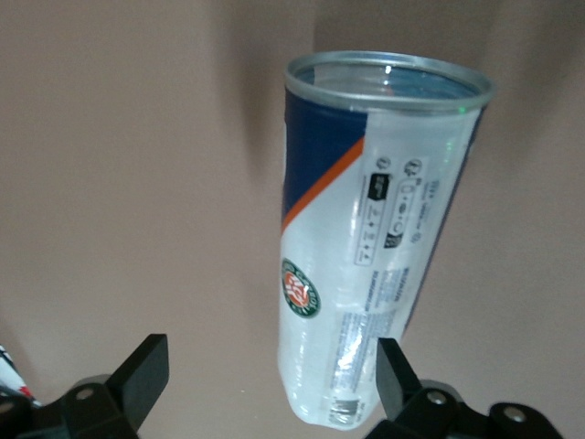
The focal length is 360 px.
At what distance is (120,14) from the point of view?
0.581 feet

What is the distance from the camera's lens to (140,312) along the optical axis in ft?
1.054

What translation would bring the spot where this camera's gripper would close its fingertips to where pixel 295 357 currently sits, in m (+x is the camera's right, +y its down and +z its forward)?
(0.011, 0.010, 0.027)

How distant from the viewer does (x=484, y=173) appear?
7.04 inches

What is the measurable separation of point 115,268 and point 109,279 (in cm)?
1.8

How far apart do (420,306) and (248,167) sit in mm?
146

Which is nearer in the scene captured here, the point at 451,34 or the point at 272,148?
the point at 451,34

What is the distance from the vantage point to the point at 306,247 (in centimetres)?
14.5

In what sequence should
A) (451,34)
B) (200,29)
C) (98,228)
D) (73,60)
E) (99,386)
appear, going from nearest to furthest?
(99,386) < (451,34) < (200,29) < (73,60) < (98,228)

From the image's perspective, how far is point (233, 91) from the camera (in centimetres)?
18.6

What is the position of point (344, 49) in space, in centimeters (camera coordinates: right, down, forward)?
(2.2, -8.0, 16.2)

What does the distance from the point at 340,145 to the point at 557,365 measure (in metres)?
0.240

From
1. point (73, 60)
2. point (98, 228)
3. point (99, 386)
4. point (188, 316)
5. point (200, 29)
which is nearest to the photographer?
point (99, 386)

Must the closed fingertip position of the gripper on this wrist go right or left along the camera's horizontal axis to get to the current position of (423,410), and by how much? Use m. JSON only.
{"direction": "right", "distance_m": 0.046}

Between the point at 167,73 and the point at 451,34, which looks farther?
the point at 167,73

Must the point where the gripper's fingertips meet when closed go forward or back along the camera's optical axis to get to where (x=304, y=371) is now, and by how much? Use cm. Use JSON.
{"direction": "forward", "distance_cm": 2.7}

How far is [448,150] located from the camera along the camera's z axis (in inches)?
4.39

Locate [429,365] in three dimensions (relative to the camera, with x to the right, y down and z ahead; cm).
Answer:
(10.2, 10.9, 27.0)

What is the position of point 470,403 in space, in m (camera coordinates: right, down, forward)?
(0.141, 0.146, 0.284)

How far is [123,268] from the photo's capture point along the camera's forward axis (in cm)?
29.1

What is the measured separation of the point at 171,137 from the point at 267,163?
0.060m

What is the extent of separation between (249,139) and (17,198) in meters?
0.205

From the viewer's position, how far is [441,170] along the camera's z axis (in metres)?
0.116

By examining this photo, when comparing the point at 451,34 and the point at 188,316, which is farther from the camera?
the point at 188,316

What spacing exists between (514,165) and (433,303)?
10.3cm

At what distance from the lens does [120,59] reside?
0.191m

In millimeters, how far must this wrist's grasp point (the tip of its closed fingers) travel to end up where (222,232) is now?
104
